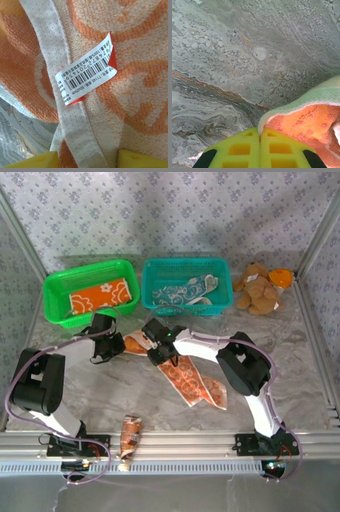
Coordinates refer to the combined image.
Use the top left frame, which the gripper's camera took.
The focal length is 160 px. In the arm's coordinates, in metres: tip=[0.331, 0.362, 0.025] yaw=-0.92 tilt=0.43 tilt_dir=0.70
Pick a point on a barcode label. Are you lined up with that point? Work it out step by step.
Barcode label: at (85, 77)
Where the gripper would land: (88, 157)
Error right in the picture: about 0.000 m
Error up in the picture: about 0.045 m
Picture right, in the arm's axes = (cos(yaw), sin(yaw)) = (cos(-0.92), sin(-0.92)) = (0.606, -0.796)
Picture up, in the arm's axes = (-sin(yaw), cos(yaw)) = (0.796, 0.606)
Move = error right * picture right + error up * picture up = 0.000 * (0.606, -0.796) + 0.045 * (0.796, 0.606) = (0.036, 0.027) m
Target = tip + move = (0.331, 0.362) + (0.036, 0.027) = (0.367, 0.389) m
Length of the move = sqrt(0.036^2 + 0.027^2) = 0.045 m
Lined up (within 0.02 m)? 0.045 >= 0.02, so no
